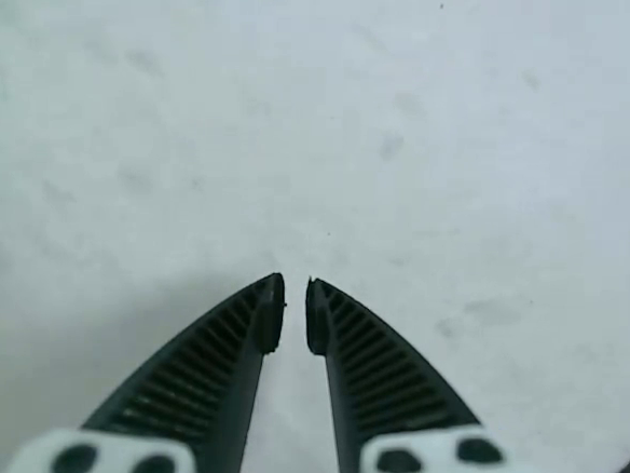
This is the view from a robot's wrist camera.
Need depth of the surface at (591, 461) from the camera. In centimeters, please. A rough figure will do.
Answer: 20
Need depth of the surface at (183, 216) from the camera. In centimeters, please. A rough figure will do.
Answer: 17
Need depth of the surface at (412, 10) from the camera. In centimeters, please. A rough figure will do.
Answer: 19
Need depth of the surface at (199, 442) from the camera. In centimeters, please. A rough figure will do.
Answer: 8
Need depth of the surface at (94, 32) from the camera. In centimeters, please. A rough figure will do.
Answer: 17
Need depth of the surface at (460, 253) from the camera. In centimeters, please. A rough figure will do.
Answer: 19
